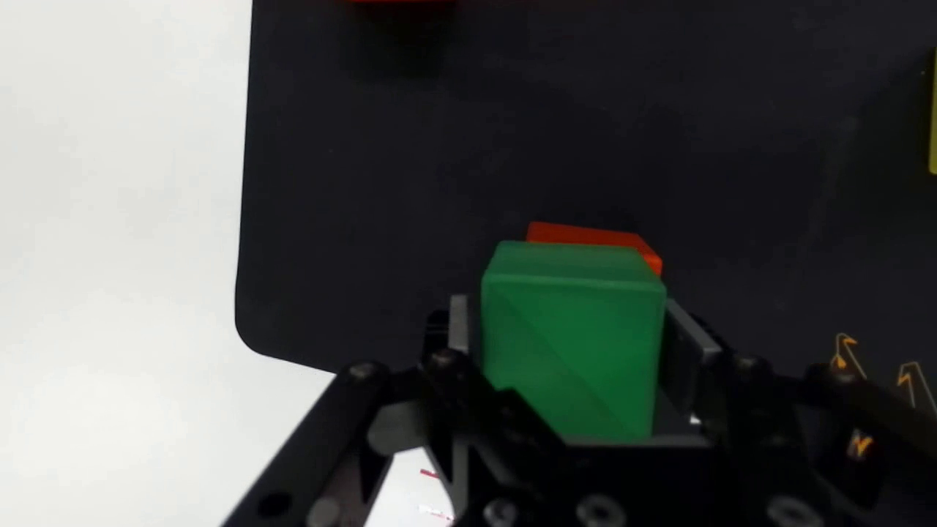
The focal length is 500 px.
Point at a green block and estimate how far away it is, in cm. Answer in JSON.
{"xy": [574, 297], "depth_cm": 13.8}
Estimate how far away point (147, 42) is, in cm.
24.9
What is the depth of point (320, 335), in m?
0.272
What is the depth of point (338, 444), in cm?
9.3
